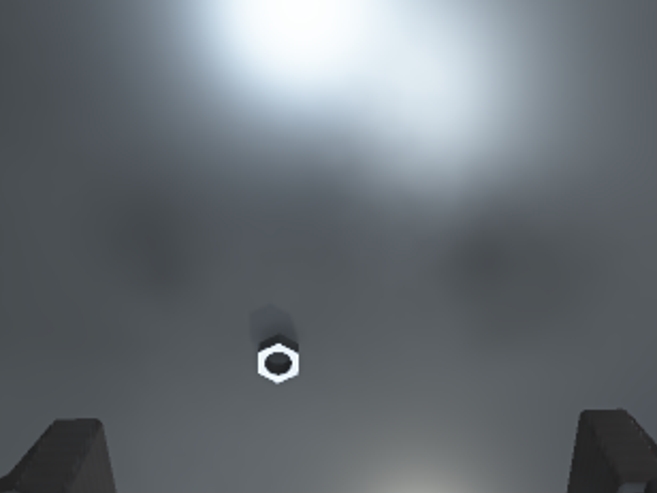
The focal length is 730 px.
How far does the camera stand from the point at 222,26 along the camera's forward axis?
14.8 cm

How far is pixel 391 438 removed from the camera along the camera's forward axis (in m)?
0.188

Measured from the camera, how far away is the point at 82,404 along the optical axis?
0.594 ft

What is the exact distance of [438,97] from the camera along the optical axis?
0.507 feet

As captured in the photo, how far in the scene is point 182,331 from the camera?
0.174m

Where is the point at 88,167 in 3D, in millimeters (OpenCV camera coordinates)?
(-50, -16, 158)

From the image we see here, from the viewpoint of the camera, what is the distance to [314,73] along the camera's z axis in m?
0.152

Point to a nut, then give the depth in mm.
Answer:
[274,368], 176 mm

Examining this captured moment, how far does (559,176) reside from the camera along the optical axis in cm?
16.2

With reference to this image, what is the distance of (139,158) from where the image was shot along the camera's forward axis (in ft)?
0.518

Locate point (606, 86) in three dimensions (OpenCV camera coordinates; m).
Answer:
(0.058, -0.033, 0.155)
